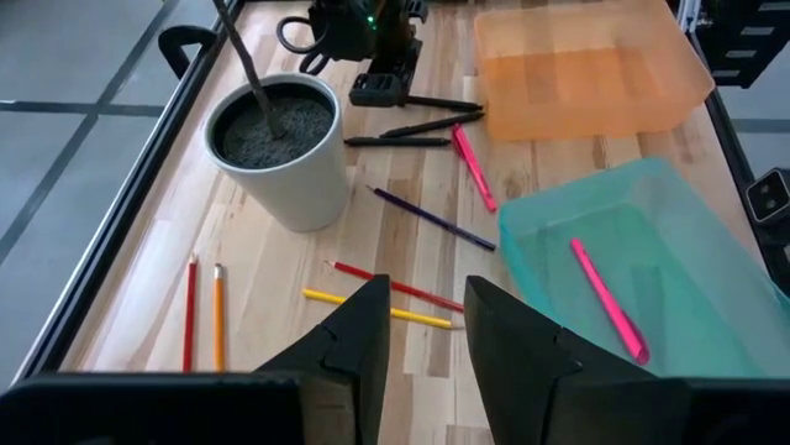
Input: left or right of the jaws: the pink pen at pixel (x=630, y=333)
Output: right
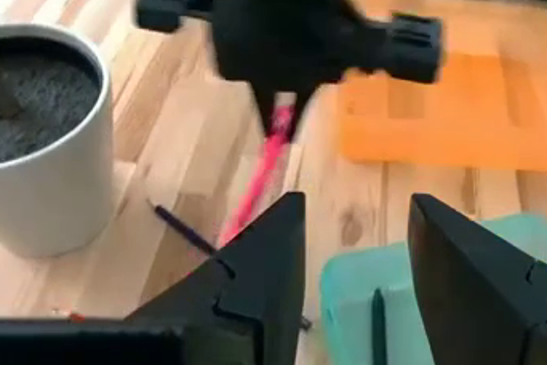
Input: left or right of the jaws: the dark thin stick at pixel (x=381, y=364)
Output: right
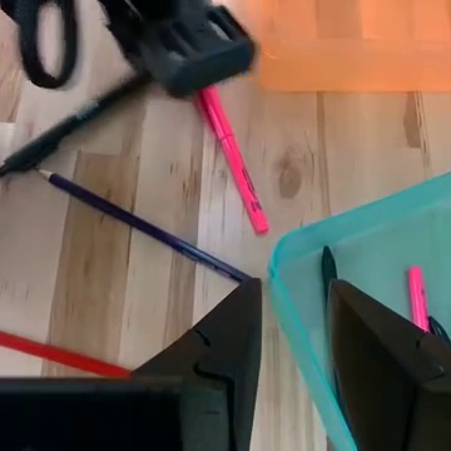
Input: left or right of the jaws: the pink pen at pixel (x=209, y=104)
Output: left
